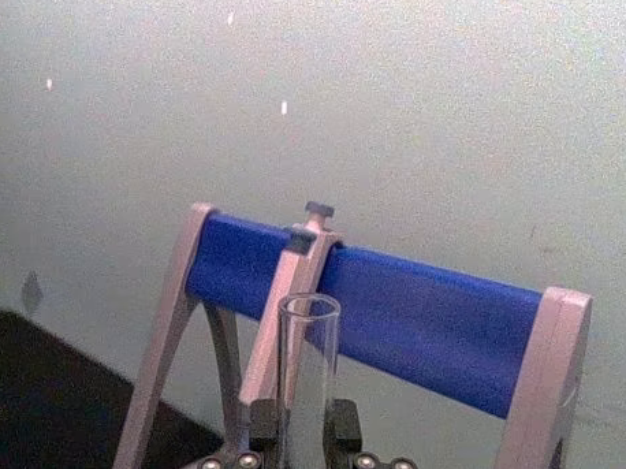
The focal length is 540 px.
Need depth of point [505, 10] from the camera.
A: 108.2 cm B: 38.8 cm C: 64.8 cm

B

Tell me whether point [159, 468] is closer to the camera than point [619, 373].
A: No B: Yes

A

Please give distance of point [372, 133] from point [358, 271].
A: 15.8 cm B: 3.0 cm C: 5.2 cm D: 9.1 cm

A

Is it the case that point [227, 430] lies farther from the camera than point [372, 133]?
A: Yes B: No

A

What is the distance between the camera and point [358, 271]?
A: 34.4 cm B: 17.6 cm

A

